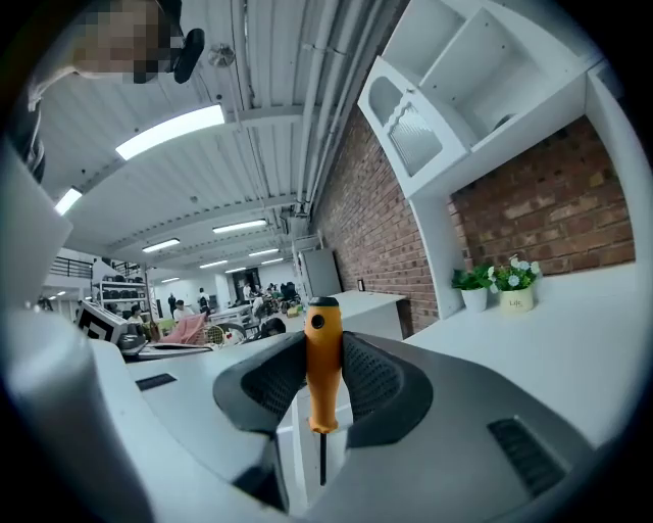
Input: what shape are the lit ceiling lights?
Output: long rectangles
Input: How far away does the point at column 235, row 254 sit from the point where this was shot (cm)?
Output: 416.2
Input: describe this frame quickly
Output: A gripper holds a screwdriver upright over a white work surface, with potted plants and a white cabinet by a brick wall on the right and a large open room with people in the background.
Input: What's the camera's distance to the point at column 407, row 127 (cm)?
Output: 43.5
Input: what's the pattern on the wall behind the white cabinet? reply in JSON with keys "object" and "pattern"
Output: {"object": "wall", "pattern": "brick"}
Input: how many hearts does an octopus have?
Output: An octopus has three hearts.
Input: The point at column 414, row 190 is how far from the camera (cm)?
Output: 50.5
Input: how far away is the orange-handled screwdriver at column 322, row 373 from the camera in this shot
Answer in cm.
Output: 9.5
